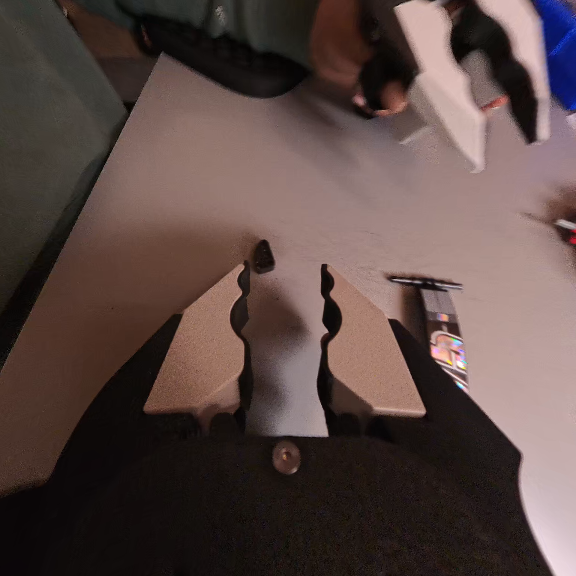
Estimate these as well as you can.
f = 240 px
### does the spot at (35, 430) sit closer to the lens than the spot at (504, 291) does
Yes.

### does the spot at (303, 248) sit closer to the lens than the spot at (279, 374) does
No.

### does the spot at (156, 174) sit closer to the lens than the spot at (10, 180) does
No.

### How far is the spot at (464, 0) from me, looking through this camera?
Close to 5.9 inches.

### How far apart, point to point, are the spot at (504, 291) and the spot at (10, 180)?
Around 13.5 inches.

